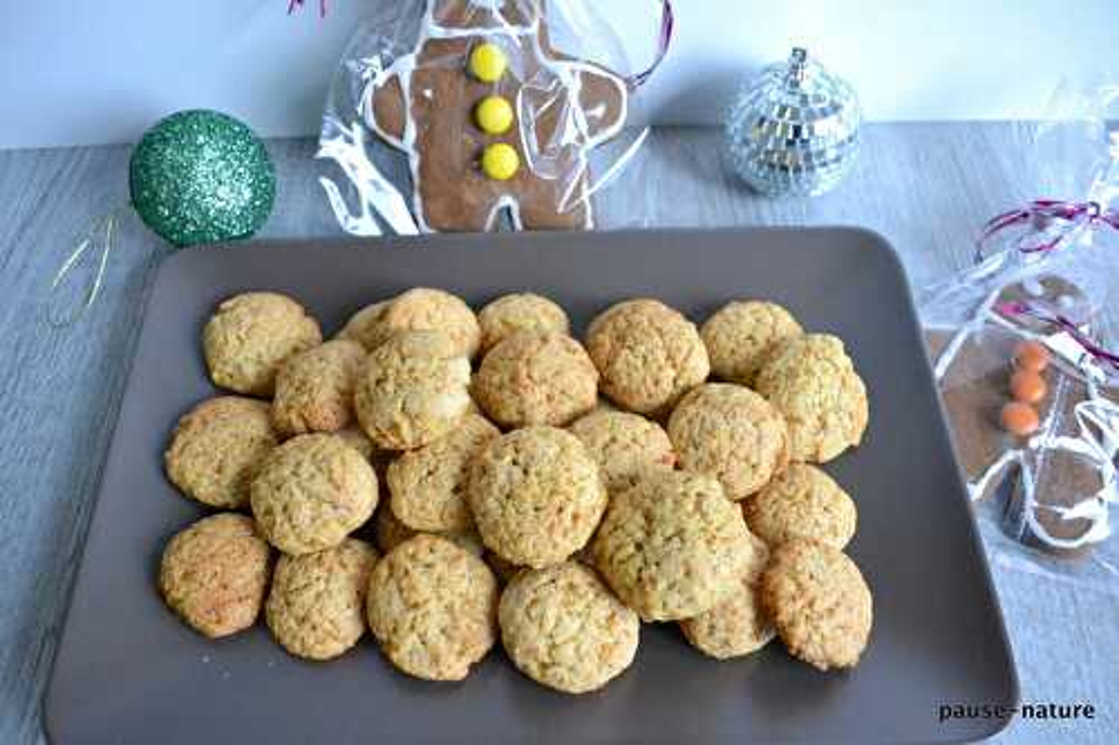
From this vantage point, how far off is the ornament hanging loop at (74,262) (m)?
0.687 metres
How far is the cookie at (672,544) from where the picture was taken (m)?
0.518 metres
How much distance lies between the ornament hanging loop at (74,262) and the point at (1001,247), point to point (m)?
0.387 metres
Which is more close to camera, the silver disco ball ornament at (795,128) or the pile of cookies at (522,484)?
The pile of cookies
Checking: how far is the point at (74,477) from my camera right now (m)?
0.618 metres
